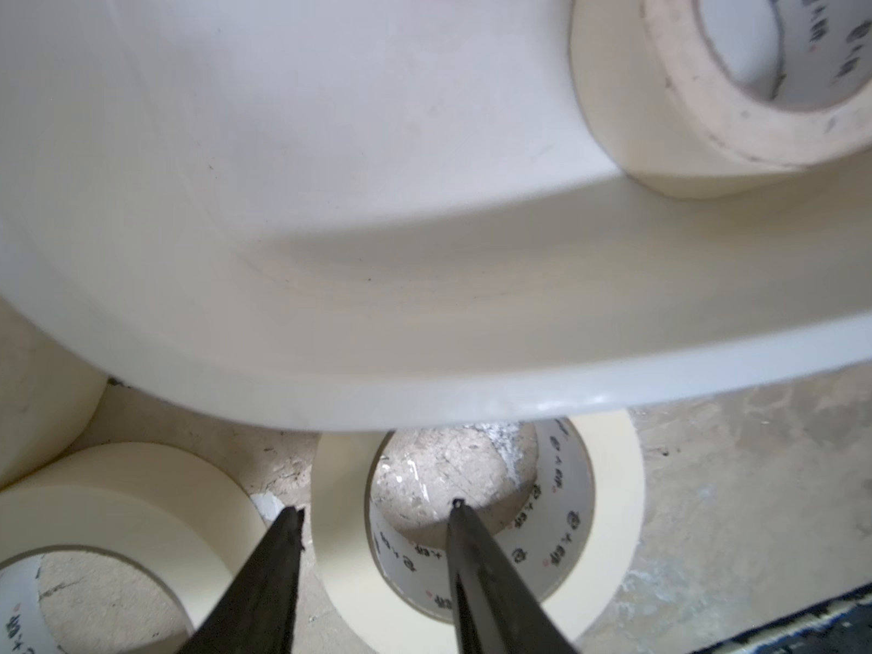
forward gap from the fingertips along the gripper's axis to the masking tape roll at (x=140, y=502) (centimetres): 1.6
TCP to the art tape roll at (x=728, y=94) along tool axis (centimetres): 7.4
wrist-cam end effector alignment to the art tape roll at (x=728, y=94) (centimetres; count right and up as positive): [+11.2, +9.6]
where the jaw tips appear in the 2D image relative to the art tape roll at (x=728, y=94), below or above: below
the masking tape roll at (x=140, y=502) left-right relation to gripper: left
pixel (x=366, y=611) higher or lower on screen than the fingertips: lower
